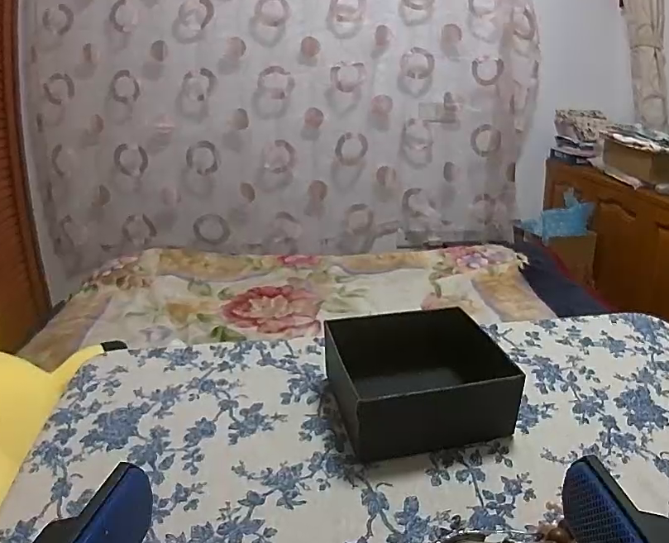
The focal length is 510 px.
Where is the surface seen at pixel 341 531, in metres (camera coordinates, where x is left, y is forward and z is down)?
(-0.003, 0.285, 0.160)

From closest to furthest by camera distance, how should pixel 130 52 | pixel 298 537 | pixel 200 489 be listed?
1. pixel 298 537
2. pixel 200 489
3. pixel 130 52

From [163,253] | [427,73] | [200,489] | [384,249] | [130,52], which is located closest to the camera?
[200,489]

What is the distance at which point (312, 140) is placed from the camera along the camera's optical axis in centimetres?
216.6

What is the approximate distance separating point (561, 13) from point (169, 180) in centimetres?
199.7

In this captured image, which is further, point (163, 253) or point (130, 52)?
point (130, 52)

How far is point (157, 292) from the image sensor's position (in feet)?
4.291

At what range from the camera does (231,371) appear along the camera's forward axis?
47.2cm

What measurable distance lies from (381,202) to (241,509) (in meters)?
2.059

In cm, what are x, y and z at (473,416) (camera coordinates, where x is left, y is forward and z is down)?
(-10.0, 34.7, 10.4)

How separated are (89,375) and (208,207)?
1806mm

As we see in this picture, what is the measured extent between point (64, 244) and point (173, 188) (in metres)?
0.600

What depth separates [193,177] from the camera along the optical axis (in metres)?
2.148

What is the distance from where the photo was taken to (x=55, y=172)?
2.039 m

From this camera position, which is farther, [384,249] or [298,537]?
[384,249]

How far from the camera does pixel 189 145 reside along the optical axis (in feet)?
6.895

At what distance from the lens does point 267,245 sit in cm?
229.4

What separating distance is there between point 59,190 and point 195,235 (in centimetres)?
68.8

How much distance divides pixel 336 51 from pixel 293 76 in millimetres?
216

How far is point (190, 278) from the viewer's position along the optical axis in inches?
56.34

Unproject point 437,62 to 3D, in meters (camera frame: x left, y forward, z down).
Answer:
(-0.446, 2.096, -0.937)

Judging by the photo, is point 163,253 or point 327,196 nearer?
point 163,253

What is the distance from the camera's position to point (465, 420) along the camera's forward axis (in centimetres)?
34.7
